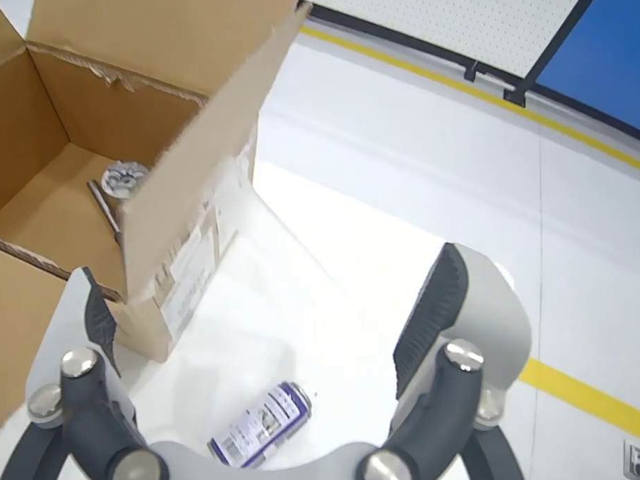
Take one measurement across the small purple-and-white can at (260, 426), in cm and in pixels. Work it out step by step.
Real span ≈ 4.1 cm
Opposite edges: (246, 410), (278, 447)
Span in the image = √((278 − 246)² + (447 − 410)²) = 49 px
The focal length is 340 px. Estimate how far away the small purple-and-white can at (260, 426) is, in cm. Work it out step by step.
Distance from the camera = focal length × real span / span in the image = 340 × 4.1 / 49 = 28.4 cm
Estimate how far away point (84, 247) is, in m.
0.408
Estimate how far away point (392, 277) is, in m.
0.442
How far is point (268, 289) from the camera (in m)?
0.416
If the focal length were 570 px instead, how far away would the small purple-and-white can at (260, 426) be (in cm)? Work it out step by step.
Distance from the camera = focal length × real span / span in the image = 570 × 4.1 / 49 = 47.7 cm
